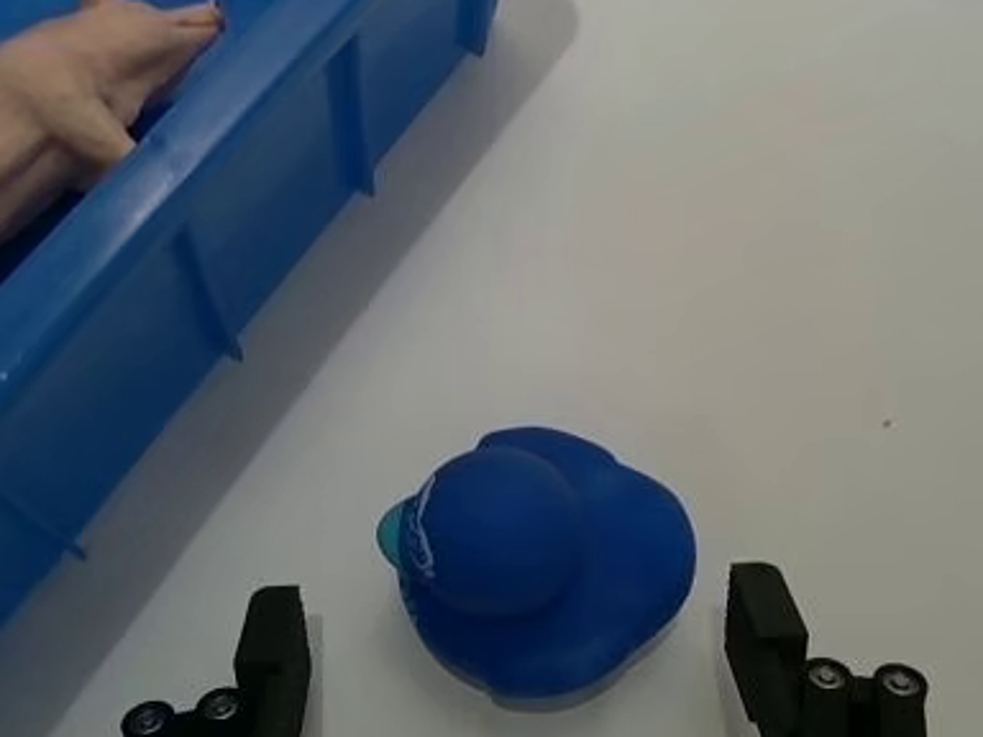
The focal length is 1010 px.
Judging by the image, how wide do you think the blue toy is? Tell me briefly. The blue toy is roughly 4.7 cm across.
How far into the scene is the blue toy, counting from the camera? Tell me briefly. In camera coordinates, the blue toy has a depth of 15.5 cm.
